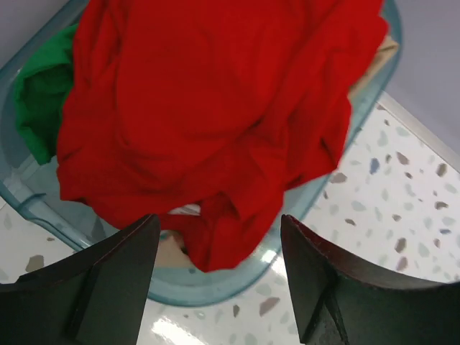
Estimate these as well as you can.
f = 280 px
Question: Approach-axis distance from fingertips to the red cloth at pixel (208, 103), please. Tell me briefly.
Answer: Around 10.3 cm forward.

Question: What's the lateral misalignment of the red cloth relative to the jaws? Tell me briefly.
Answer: For the red cloth: 1.1 cm to the left.

